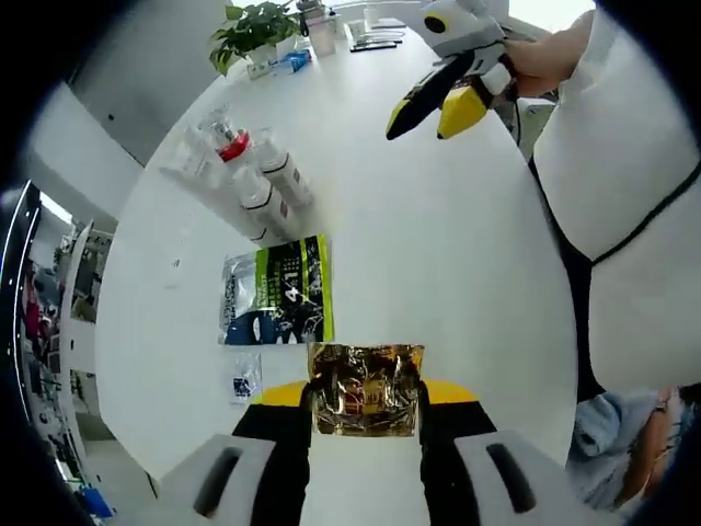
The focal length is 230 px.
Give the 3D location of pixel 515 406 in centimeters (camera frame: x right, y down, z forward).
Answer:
(16.1, 13.4, 17.5)

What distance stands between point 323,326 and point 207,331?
6.88 inches

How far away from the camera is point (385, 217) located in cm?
26.3

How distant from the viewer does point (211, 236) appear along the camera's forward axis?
30.9cm

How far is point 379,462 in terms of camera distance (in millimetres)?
183

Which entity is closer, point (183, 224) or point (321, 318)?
point (321, 318)

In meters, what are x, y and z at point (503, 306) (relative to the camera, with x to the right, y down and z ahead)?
(0.149, 0.030, 0.210)

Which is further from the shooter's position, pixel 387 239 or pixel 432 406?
pixel 387 239

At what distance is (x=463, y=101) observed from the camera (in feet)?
0.365

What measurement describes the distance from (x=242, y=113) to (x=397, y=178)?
503 millimetres

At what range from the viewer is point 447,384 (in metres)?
0.097

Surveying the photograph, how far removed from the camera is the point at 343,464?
0.615 feet

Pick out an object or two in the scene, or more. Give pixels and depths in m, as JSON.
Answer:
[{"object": "crinkled gold foil sachet", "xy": [365, 388], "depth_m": 0.106}]

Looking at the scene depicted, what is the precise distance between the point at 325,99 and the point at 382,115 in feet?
0.517

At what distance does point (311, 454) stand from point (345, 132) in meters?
0.452

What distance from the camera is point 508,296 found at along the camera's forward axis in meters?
0.211

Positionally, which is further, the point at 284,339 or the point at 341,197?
the point at 341,197

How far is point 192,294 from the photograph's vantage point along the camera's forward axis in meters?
0.284
